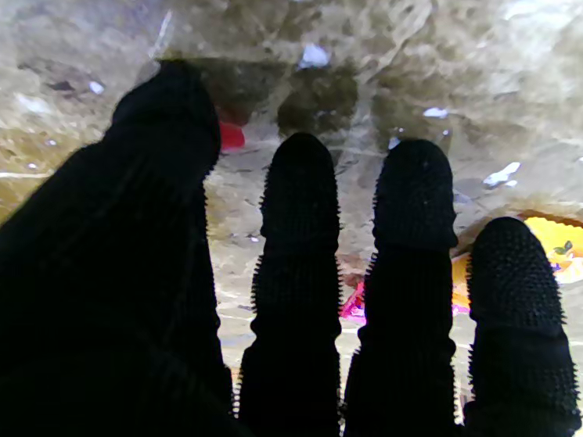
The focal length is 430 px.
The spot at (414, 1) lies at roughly 7.6 centimetres from the camera.
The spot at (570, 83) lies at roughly 8.9 centimetres from the camera.
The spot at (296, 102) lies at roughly 10.0 centimetres from the camera.
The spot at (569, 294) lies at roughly 18.3 centimetres from the camera.
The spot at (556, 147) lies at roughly 10.5 centimetres from the camera.
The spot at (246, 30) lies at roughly 8.4 centimetres from the camera.
